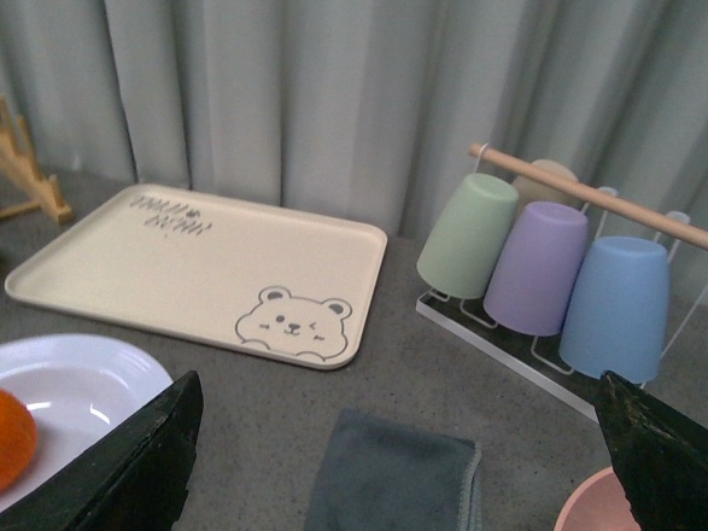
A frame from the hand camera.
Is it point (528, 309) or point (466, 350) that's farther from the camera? point (466, 350)
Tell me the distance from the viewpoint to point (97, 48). around 0.613 m
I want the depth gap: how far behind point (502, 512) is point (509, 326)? around 0.087 m
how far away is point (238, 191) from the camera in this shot around 0.693 m
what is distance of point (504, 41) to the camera around 0.528 m
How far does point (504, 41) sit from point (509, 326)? around 0.313 m
